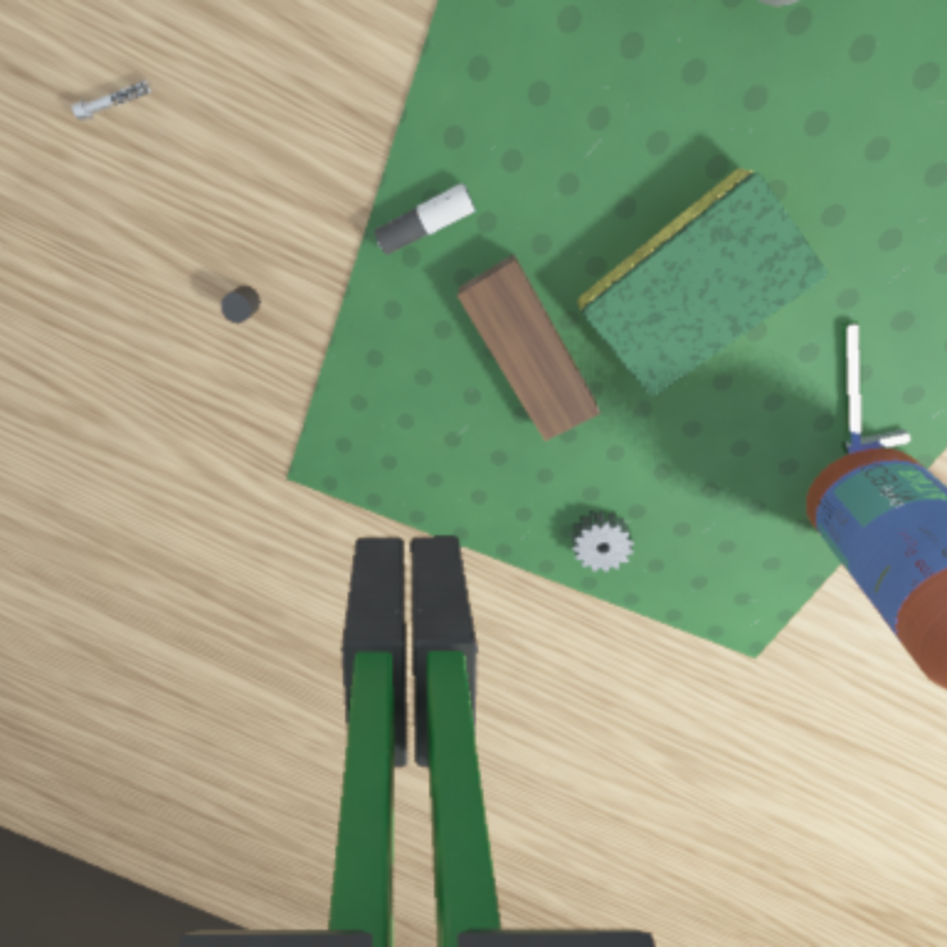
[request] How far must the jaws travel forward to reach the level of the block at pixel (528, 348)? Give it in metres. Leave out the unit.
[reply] 0.249
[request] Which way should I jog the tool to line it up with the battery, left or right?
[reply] right
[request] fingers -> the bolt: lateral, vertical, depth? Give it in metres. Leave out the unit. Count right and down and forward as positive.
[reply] [-0.148, -0.109, 0.279]
